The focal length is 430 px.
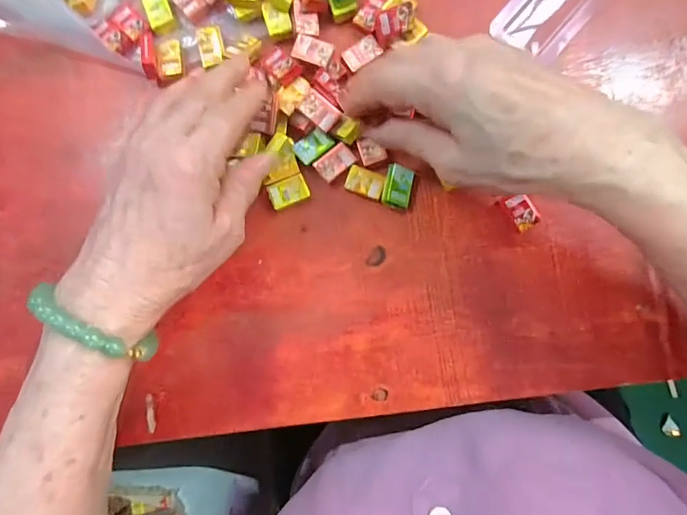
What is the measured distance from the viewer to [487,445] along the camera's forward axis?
26.7 centimetres

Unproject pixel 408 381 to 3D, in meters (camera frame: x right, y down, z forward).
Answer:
(0.042, 0.079, 0.271)

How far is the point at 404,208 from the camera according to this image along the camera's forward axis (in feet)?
0.908

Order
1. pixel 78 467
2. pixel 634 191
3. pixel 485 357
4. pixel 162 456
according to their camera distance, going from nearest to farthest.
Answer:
pixel 634 191
pixel 78 467
pixel 485 357
pixel 162 456

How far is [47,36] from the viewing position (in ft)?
0.962

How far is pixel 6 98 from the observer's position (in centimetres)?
30.6

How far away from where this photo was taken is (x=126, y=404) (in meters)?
0.273

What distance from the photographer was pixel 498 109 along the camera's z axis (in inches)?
7.26

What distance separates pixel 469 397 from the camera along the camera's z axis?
26.9 cm

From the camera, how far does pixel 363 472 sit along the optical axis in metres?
0.278

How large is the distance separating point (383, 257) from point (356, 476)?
143 mm

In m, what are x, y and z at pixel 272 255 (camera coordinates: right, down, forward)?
(-0.047, -0.001, 0.284)

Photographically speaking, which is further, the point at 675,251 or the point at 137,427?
the point at 137,427

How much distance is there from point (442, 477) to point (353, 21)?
303 millimetres

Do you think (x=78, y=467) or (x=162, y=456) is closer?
(x=78, y=467)

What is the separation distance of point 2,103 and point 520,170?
34.9 centimetres

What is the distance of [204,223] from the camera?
8.52 inches

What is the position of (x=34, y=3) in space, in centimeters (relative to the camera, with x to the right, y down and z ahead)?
(-20.7, -17.0, 28.5)

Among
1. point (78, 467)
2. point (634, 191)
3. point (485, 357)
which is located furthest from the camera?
point (485, 357)

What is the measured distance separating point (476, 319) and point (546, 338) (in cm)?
4.5

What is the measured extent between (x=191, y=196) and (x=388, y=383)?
16.3 cm

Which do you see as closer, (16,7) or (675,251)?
(675,251)

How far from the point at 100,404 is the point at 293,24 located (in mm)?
256
